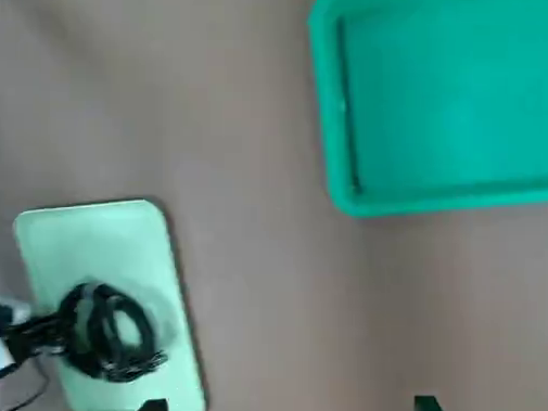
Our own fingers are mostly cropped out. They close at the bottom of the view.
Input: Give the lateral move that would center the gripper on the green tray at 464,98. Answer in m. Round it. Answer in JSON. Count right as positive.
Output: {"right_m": 0.18}
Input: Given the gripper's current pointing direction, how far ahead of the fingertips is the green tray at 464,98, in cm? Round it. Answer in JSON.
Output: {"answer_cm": 36}
